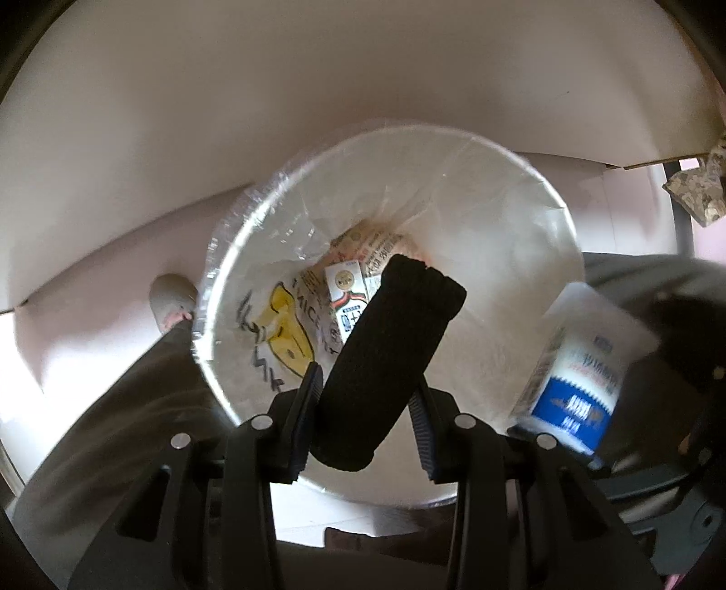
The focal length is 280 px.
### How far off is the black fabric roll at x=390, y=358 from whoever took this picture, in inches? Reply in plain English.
Looking through the camera, the black fabric roll at x=390, y=358 is about 3.5 inches away.

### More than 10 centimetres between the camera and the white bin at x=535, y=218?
yep

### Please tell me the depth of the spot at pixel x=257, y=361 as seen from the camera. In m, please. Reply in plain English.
The depth of the spot at pixel x=257, y=361 is 0.188 metres.

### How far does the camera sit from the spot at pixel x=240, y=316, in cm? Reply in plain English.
The range from the camera to the spot at pixel x=240, y=316 is 16.0 centimetres.

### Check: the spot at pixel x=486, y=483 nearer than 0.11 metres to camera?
yep

